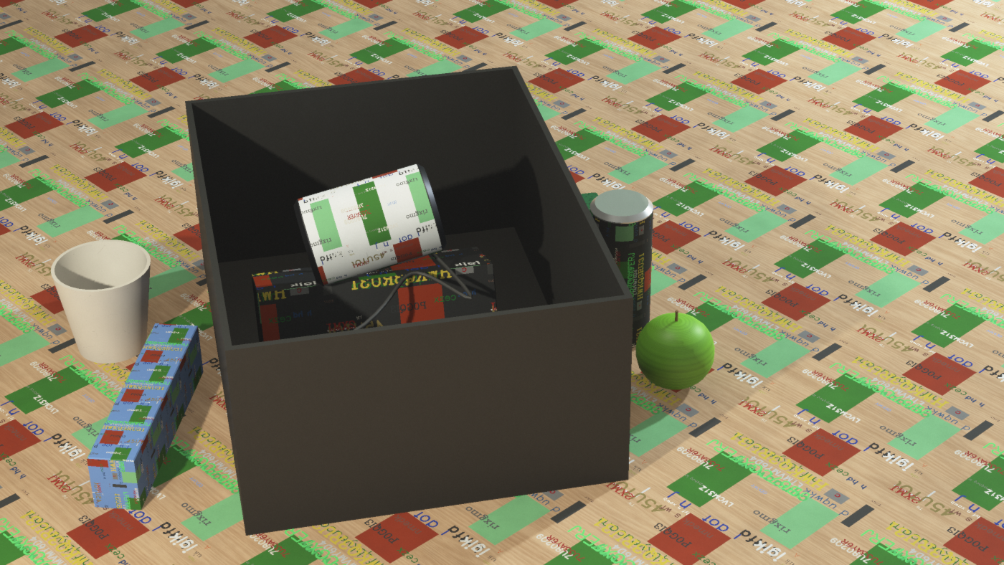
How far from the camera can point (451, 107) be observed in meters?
1.735

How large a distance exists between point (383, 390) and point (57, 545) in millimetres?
278

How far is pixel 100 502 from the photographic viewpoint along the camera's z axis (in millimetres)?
1470

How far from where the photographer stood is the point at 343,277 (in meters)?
1.539

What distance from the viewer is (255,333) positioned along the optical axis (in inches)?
65.75

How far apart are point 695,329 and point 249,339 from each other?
39.1 cm

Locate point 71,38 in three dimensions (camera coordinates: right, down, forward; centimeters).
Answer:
(-49.7, -28.2, 219.7)

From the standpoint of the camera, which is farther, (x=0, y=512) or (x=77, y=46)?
(x=77, y=46)

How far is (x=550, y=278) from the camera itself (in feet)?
5.493

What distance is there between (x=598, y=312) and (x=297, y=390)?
22.7 centimetres

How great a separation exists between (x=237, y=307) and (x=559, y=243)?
0.304 m

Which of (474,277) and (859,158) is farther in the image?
(859,158)

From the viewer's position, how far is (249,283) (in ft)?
5.705

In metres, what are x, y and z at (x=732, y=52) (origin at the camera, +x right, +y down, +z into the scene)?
(0.259, -0.258, 2.139)

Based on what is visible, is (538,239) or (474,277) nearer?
(474,277)

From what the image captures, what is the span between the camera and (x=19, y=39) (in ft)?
7.202

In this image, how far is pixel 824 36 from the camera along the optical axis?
2.171 meters
